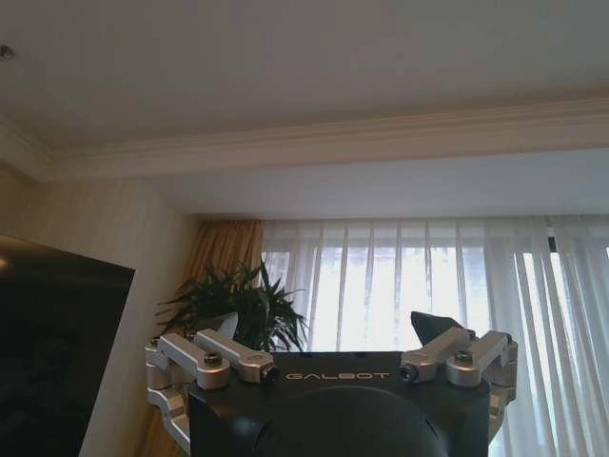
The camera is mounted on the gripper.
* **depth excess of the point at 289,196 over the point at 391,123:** 45 cm
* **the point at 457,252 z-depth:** 245 cm
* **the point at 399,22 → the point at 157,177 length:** 157 cm
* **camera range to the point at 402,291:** 243 cm
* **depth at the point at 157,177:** 225 cm
